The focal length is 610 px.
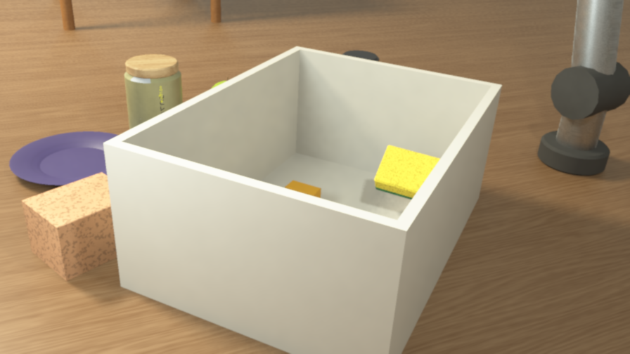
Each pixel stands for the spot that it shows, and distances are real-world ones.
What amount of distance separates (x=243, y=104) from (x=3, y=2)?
1.32 meters

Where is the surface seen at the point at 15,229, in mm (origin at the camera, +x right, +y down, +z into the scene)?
(-364, 64, 736)

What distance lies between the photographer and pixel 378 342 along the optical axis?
52.3 cm

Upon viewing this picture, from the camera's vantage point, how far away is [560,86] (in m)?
0.93

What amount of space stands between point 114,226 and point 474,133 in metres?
0.40

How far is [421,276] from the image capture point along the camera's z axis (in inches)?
22.85

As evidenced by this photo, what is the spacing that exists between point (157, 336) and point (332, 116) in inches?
17.22

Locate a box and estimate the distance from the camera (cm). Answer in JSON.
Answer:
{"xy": [72, 226], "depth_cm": 63.5}

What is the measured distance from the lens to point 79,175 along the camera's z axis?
2.801 ft

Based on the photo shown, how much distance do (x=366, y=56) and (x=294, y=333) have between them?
0.60 m

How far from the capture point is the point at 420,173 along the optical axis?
2.548 ft

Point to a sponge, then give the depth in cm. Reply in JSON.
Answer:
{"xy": [403, 171], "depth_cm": 78.1}

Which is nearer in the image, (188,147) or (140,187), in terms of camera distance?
(140,187)

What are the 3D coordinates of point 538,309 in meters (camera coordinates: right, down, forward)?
(0.241, 0.143, 0.655)

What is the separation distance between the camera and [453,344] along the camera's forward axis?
0.60m

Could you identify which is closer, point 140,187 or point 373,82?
point 140,187

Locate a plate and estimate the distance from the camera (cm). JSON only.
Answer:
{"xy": [62, 158], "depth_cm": 89.8}

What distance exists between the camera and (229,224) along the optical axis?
0.54 metres

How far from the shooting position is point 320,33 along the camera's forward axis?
162.5 centimetres

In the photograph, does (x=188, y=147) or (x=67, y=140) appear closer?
(x=188, y=147)
